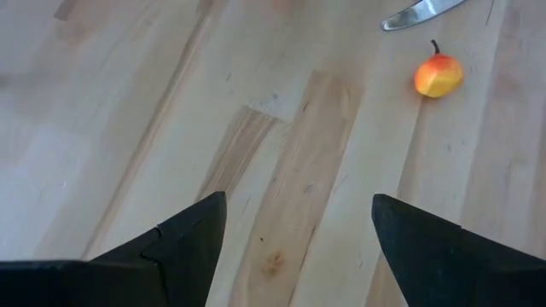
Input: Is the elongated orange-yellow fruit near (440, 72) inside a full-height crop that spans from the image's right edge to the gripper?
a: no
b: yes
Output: b
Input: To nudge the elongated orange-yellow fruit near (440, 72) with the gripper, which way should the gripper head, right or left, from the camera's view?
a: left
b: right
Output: b
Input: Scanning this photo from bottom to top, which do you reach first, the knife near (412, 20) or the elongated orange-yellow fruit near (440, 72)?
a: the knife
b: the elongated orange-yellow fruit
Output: b
